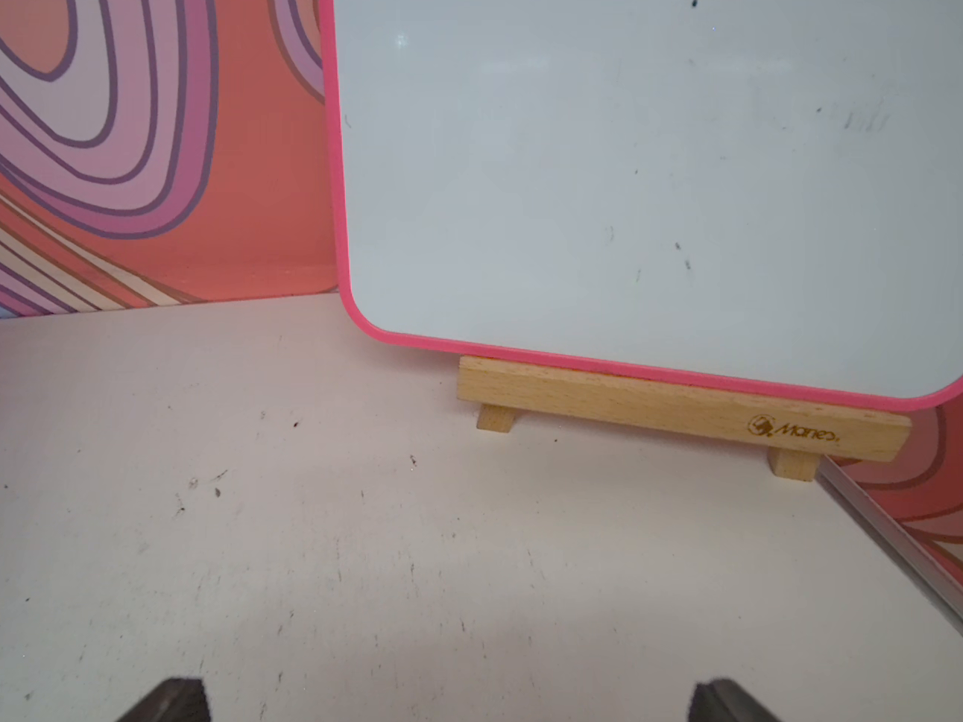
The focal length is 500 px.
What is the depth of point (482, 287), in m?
0.231
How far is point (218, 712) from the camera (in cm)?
17.4
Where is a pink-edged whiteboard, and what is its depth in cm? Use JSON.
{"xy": [767, 187], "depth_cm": 19.4}
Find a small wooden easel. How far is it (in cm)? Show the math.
Pixel: (806, 432)
Edges: (458, 394), (897, 453)
Size in pixels = √((897 - 458)² + (453 - 394)²) = 443 px
Real size ≈ 20.6 cm
Depth = focal length × real size / size in pixels = 500 × 20.6 / 443 = 23.3 cm
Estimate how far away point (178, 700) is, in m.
0.087
